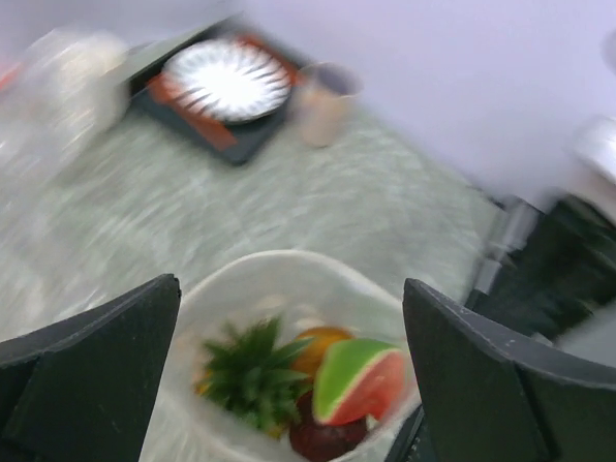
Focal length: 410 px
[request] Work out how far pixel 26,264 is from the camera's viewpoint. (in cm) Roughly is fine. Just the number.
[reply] 47
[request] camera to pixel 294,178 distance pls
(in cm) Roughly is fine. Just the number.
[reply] 67
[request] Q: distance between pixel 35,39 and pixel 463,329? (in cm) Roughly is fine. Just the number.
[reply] 73
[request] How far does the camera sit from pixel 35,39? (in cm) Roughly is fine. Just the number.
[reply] 59
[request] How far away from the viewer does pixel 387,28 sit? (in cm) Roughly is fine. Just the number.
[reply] 75
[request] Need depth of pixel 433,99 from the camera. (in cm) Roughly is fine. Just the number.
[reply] 78
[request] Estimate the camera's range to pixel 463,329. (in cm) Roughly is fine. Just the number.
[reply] 9
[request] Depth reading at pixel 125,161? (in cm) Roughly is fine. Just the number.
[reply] 59
